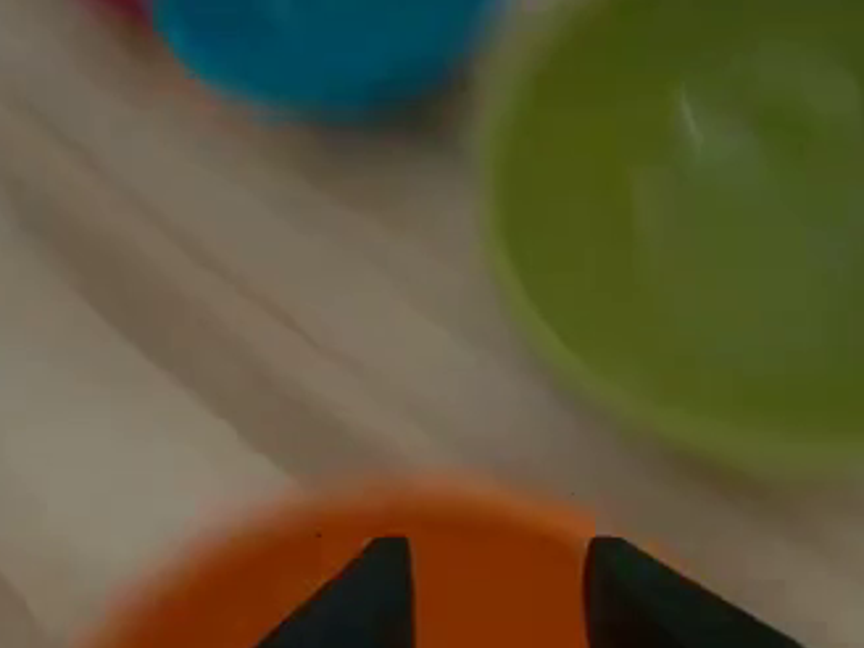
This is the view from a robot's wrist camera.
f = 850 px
Q1. Does aligning the hand with the green bowl at <828, 198> involve moving right? Format: JSON
A1. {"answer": true}

Q2. Up or down in the image to point at the green bowl at <828, 198>? Format: JSON
A2. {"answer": "up"}

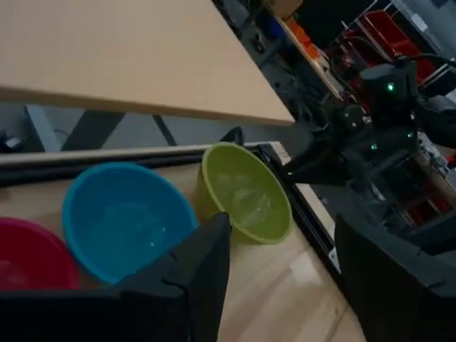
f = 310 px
Q3. Does aligning the hand with the pink bowl at <1, 252> involve moving right? Format: JSON
A3. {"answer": false}

Q4. Up or down in the image to point at the pink bowl at <1, 252>? Format: JSON
A4. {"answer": "down"}

